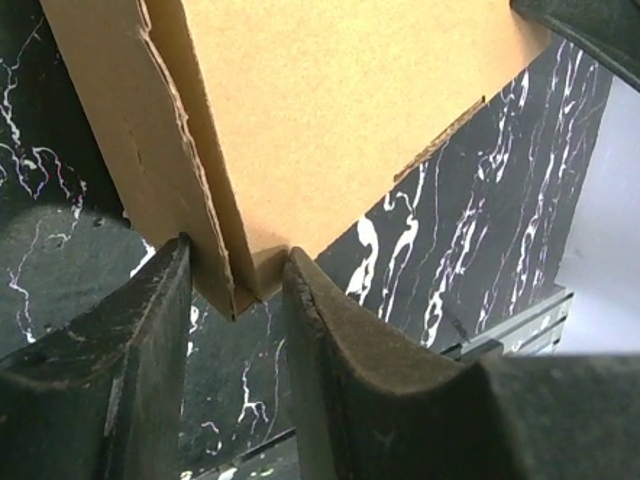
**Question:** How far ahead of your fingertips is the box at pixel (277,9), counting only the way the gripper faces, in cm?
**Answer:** 2.5 cm.

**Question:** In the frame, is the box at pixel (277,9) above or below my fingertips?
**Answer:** Above.

